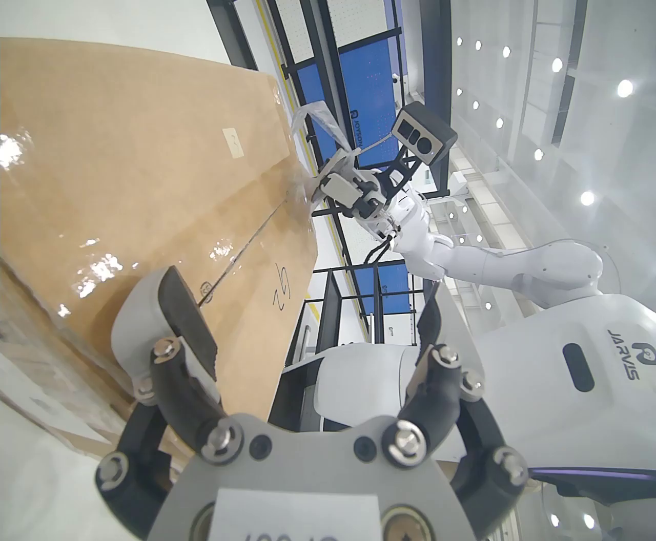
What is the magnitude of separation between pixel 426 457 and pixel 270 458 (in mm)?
35

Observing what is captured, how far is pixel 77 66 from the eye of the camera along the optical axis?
78mm

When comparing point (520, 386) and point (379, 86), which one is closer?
point (520, 386)

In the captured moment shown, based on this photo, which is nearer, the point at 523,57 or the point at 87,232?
the point at 87,232

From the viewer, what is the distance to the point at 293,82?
254.2cm

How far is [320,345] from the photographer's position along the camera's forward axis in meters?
1.453

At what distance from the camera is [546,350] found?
348mm

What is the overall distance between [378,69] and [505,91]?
3.555m

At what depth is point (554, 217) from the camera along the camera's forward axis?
12.149ft

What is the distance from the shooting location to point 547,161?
3689mm

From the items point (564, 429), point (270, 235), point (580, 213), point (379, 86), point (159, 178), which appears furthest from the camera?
point (580, 213)

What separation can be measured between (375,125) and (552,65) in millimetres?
3225

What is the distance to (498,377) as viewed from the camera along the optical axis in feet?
1.225

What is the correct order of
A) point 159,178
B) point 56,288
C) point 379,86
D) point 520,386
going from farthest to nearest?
point 379,86 → point 520,386 → point 159,178 → point 56,288

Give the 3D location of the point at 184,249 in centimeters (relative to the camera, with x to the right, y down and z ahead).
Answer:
(-6.7, -1.3, 12.7)

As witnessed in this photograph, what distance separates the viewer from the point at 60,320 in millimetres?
70

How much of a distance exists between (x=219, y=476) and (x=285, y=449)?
0.015 m

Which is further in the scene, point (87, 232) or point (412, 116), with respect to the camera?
point (412, 116)

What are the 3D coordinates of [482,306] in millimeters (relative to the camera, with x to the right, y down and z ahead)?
(2886, 546, 4106)

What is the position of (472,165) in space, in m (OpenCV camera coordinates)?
(3.369, -2.308, 5.047)

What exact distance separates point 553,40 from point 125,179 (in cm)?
559.3

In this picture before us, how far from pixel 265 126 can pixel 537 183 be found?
5506 millimetres

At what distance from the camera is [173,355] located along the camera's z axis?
7.0 cm
